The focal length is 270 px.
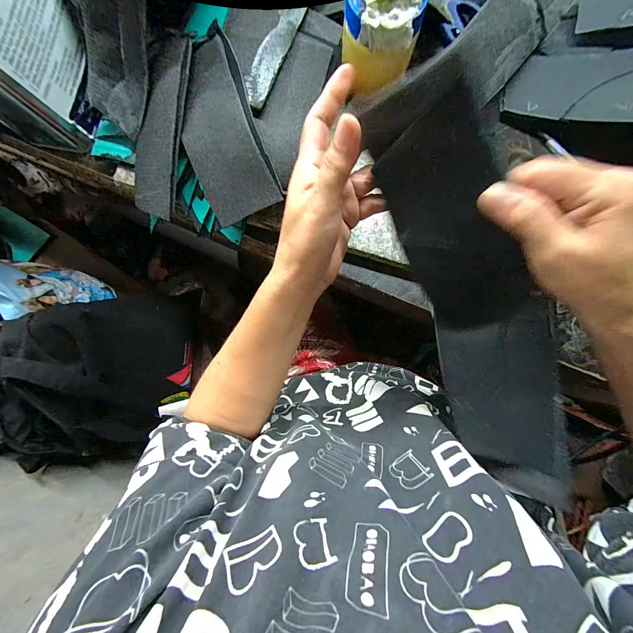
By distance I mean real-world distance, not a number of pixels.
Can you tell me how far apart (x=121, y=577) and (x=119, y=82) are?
1.429 feet

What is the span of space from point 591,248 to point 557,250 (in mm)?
14

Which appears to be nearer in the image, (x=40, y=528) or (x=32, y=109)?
(x=32, y=109)

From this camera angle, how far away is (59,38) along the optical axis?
1.016 ft

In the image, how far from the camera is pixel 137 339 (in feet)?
1.533

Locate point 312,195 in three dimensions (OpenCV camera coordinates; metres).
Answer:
(-0.003, -0.083, 0.188)

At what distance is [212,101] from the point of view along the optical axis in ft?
0.911

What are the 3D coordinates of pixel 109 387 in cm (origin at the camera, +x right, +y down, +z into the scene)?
(-33.1, 11.3, 43.6)

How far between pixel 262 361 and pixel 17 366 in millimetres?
372

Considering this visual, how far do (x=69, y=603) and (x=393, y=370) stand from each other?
37.3 centimetres

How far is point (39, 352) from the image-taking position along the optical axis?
14.77 inches

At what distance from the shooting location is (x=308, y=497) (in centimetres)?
19.0

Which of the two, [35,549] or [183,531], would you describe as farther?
[35,549]

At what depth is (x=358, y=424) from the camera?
31.2 centimetres

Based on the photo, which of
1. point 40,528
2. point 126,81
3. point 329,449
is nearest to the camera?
point 329,449

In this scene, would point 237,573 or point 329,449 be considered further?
point 329,449

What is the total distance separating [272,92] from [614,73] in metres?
0.372

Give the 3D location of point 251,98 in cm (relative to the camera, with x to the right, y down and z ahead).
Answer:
(-6.5, -21.9, 27.4)

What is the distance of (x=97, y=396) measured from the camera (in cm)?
42.9

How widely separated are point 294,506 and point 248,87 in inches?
14.89

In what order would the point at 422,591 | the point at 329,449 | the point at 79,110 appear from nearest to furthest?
the point at 422,591
the point at 329,449
the point at 79,110

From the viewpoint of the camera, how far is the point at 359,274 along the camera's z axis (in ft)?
1.084

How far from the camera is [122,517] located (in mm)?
177
